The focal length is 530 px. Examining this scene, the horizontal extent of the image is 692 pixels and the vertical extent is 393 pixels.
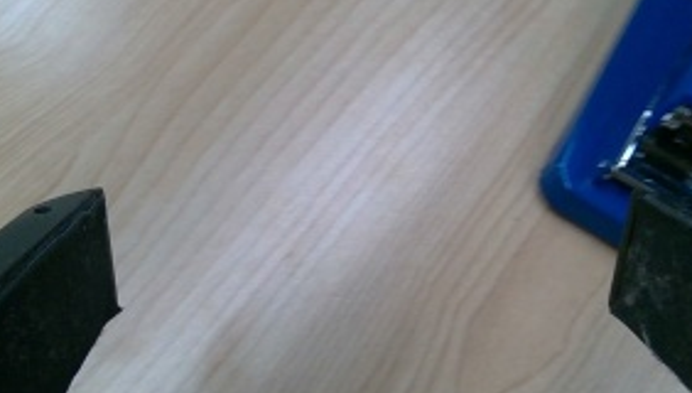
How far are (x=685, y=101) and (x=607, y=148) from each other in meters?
0.023

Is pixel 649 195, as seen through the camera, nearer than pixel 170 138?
Yes

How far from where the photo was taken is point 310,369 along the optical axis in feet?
0.442

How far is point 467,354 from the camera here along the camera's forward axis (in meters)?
0.138

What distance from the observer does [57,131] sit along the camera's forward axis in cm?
15.9

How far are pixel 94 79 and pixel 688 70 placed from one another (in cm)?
16.8

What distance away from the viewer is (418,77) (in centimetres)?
17.1

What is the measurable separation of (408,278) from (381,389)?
1.16 inches

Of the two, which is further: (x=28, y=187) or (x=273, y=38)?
(x=273, y=38)

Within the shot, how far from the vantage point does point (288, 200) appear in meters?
0.153

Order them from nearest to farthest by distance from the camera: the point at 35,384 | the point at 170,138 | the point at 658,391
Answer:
the point at 35,384
the point at 658,391
the point at 170,138

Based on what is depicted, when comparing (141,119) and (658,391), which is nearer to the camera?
(658,391)

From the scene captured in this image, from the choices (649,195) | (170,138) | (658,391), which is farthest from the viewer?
(170,138)

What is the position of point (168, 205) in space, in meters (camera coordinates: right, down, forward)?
(-0.052, 0.002, 0.151)

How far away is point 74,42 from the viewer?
17.2 centimetres

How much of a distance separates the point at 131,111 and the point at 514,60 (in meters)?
0.123

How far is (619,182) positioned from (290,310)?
9.3 cm

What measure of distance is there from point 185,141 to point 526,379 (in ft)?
0.378

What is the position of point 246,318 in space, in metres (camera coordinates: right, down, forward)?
(-0.026, 0.032, 0.139)

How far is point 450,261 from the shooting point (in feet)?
0.484

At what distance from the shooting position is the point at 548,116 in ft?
0.548

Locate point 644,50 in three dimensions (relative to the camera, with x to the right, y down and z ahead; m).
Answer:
(0.088, -0.043, 0.164)

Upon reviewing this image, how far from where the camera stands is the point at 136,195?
0.497ft
